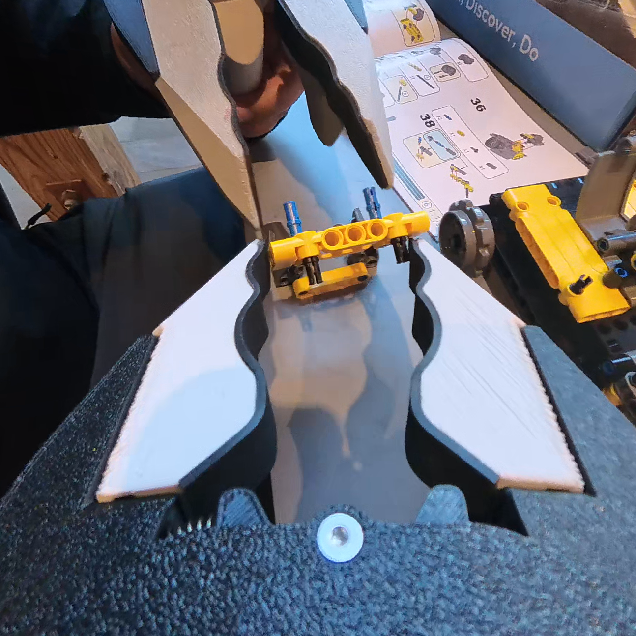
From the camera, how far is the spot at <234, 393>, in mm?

80 mm

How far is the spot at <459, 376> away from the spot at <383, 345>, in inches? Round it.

4 in

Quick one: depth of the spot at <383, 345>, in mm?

193 mm

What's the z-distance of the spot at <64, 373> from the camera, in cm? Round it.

26 cm

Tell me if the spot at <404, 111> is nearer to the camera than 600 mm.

yes

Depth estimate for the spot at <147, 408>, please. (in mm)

78 mm

